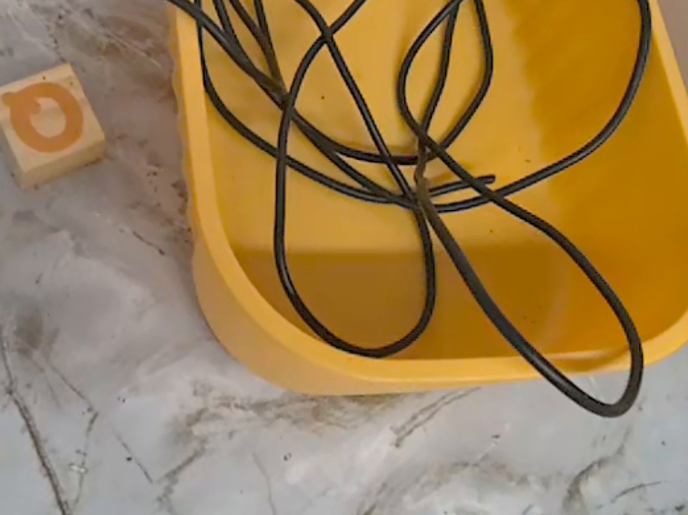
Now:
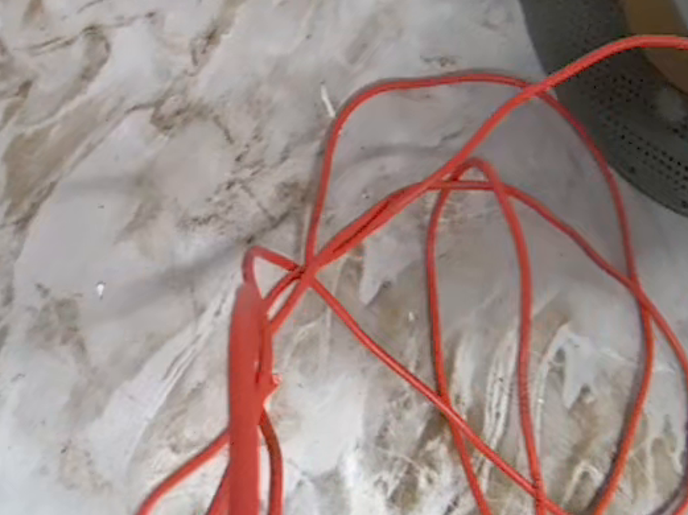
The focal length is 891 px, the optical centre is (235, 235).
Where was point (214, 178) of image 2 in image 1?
out of view
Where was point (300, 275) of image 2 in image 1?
out of view
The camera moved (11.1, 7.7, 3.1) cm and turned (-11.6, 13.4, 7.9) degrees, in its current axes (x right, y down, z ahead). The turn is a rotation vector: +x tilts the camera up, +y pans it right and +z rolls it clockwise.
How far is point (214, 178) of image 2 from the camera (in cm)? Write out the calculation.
Same point in image 1: out of view, so can't triangulate
Depth ≈ 30.6 cm
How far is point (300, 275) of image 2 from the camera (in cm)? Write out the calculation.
Same point in image 1: out of view, so can't triangulate
Depth ≈ 30.8 cm
